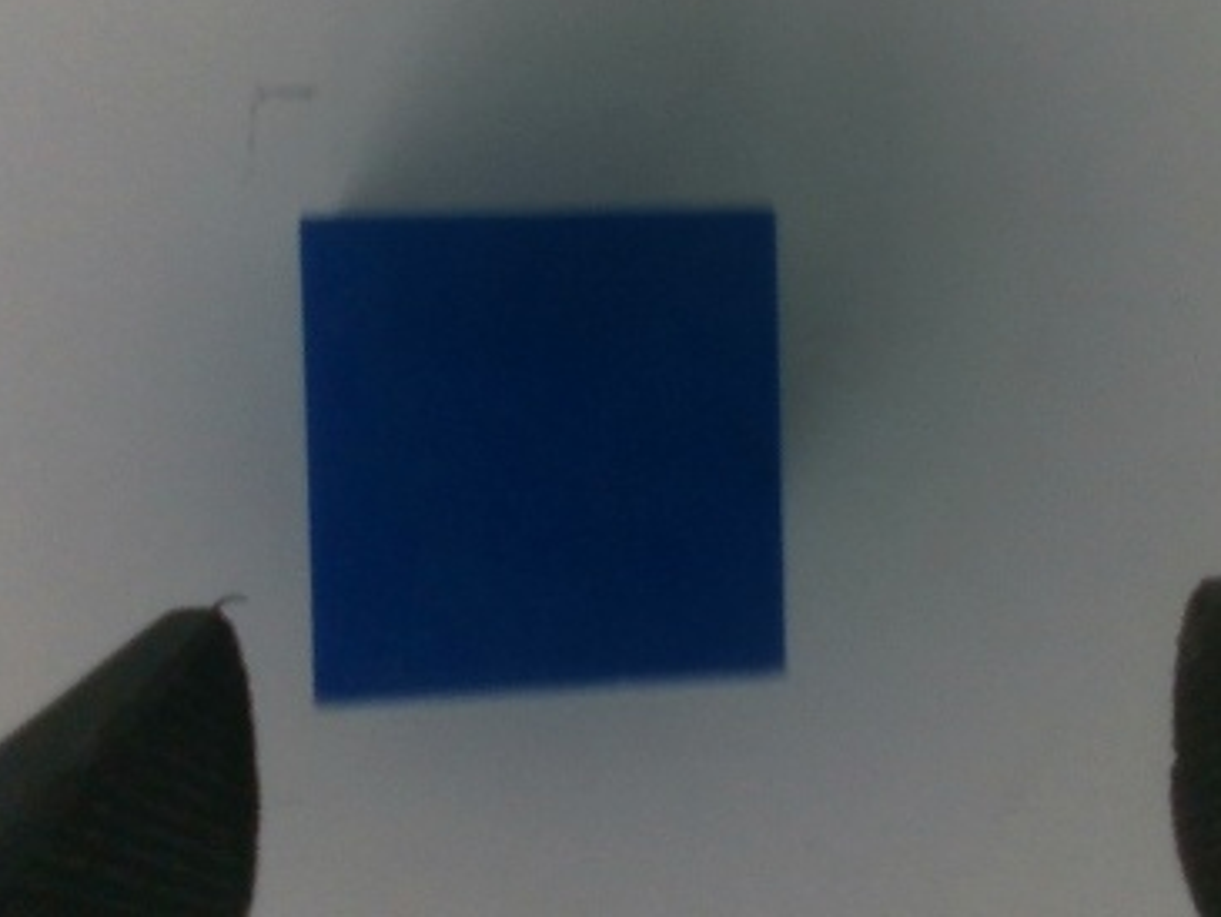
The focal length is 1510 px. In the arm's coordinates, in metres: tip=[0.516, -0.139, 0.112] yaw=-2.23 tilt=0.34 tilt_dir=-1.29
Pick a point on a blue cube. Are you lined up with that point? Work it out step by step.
Blue cube: pixel (543, 346)
Going straight down, the gripper lands at: (590, 529)
Offset right in the image: about -0.004 m
Offset up in the image: about 0.022 m
Image right, in the arm's axes = (cos(yaw), sin(yaw)) = (cos(-2.23), sin(-2.23)) = (-0.612, -0.790)
Image up, in the arm's axes = (-sin(yaw), cos(yaw)) = (0.790, -0.612)
Move = offset right * image right + offset up * image up = -0.004 * (-0.612, -0.790) + 0.022 * (0.790, -0.612) = (0.020, -0.010) m
New position = tip + move = (0.516, -0.139) + (0.020, -0.010) = (0.536, -0.149) m
Distance to move = sqrt(0.020^2 + (-0.010)^2) = 0.022 m
Lined up (within 0.02 m)? 0.022 >= 0.02, so no
